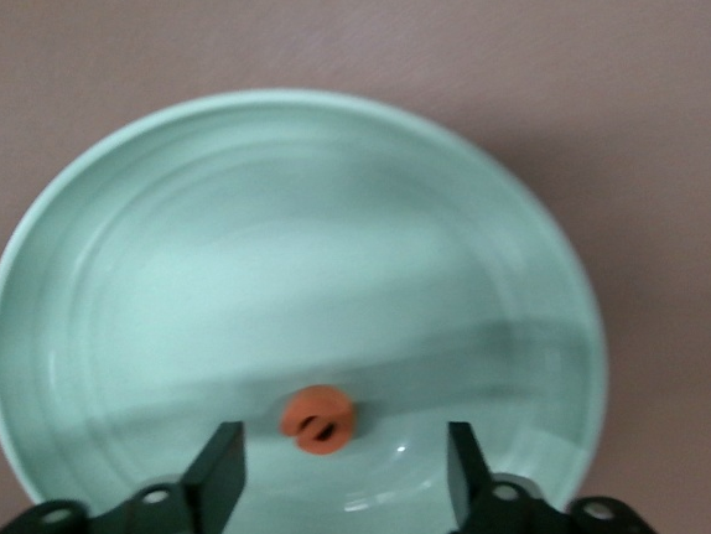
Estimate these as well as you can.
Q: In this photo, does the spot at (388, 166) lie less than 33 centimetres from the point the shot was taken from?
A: yes
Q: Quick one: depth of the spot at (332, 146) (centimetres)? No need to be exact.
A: 14 centimetres
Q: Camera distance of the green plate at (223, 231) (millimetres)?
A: 159 millimetres
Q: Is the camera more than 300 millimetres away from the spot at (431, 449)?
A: no
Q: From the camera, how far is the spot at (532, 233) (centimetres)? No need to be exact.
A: 14 centimetres
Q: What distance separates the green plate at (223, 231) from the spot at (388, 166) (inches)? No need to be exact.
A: 2 inches
